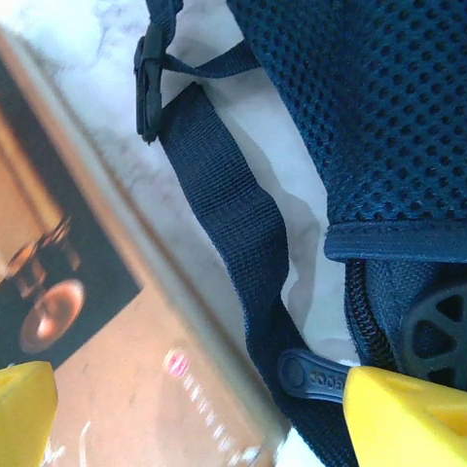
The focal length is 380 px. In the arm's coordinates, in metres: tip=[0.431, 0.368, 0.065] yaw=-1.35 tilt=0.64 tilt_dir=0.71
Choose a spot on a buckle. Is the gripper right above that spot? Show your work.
Buckle: pixel (149, 78)
Going straight down, the gripper lands at: (224, 368)
Offset right in the image ≈ -0.028 m
Offset up in the image ≈ 0.099 m
Image right, in the arm's axes = (cos(yaw), sin(yaw)) = (cos(-1.35), sin(-1.35)) = (0.219, -0.976)
Image up, in the arm's axes = (-sin(yaw), cos(yaw)) = (0.976, 0.219)
Move = offset right · image right + offset up · image up = -0.028 · (0.219, -0.976) + 0.099 · (0.976, 0.219) = (0.090, 0.049) m
Target = tip + move = (0.431, 0.368) + (0.090, 0.049) = (0.521, 0.417) m
Length of the move = √(0.090² + 0.049²) = 0.102 m
Lined up (within 0.02 m)? 0.102 ≥ 0.02, so no
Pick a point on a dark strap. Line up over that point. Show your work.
Dark strap: pixel (229, 224)
Going straight down, the gripper lands at: (224, 368)
Offset right in the image ≈ -0.001 m
Offset up in the image ≈ 0.044 m
Image right, in the arm's axes = (cos(yaw), sin(yaw)) = (cos(-1.35), sin(-1.35)) = (0.219, -0.976)
Image up, in the arm's axes = (-sin(yaw), cos(yaw)) = (0.976, 0.219)
Move = offset right · image right + offset up · image up = -0.001 · (0.219, -0.976) + 0.044 · (0.976, 0.219) = (0.043, 0.011) m
Target = tip + move = (0.431, 0.368) + (0.043, 0.011) = (0.474, 0.379) m
Length of the move = √(0.043² + 0.011²) = 0.044 m
Lined up before moving (within 0.02 m)? 0.044 ≥ 0.02, so no
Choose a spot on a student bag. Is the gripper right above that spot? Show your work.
Student bag: pixel (404, 107)
Going straight down, the gripper lands at: (224, 368)
Offset right in the image ≈ 0.048 m
Offset up in the image ≈ 0.062 m
Image right, in the arm's axes = (cos(yaw), sin(yaw)) = (cos(-1.35), sin(-1.35)) = (0.219, -0.976)
Image up, in the arm's axes = (-sin(yaw), cos(yaw)) = (0.976, 0.219)
Move = offset right · image right + offset up · image up = 0.048 · (0.219, -0.976) + 0.062 · (0.976, 0.219) = (0.071, -0.033) m
Target = tip + move = (0.431, 0.368) + (0.071, -0.033) = (0.502, 0.335) m
Length of the move = √(0.071² + (-0.033)²) = 0.078 m
Lined up (within 0.02 m)? 0.078 ≥ 0.02, so no
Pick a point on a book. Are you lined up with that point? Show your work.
Book: pixel (15, 263)
Going straight down, the gripper lands at: (224, 368)
Offset right in the image ≈ -0.087 m
Offset up in the image ≈ 0.033 m
Image right, in the arm's axes = (cos(yaw), sin(yaw)) = (cos(-1.35), sin(-1.35)) = (0.219, -0.976)
Image up, in the arm's axes = (-sin(yaw), cos(yaw)) = (0.976, 0.219)
Move = offset right · image right + offset up · image up = -0.087 · (0.219, -0.976) + 0.033 · (0.976, 0.219) = (0.013, 0.092) m
Target = tip + move = (0.431, 0.368) + (0.013, 0.092) = (0.444, 0.460) m
Length of the move = √(0.013² + 0.092²) = 0.093 m
Lined up (within 0.02 m)? 0.093 ≥ 0.02, so no
